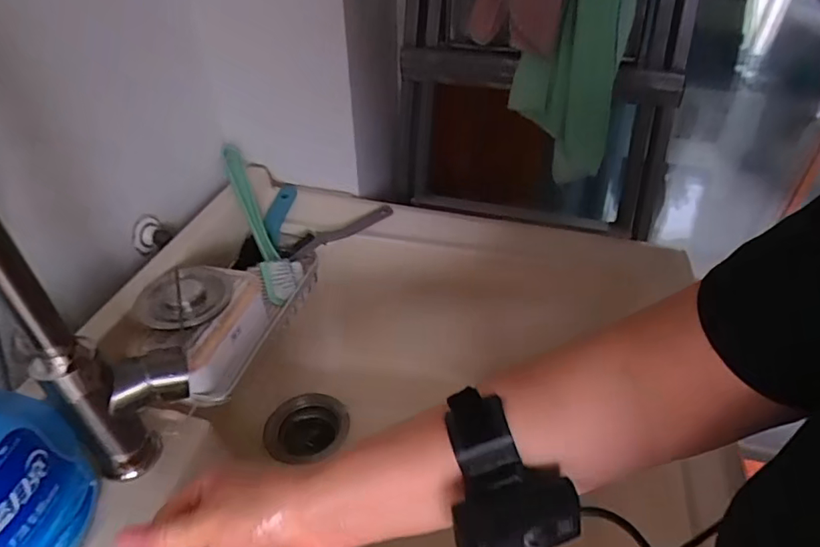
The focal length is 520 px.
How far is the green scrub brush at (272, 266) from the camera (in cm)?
62.5
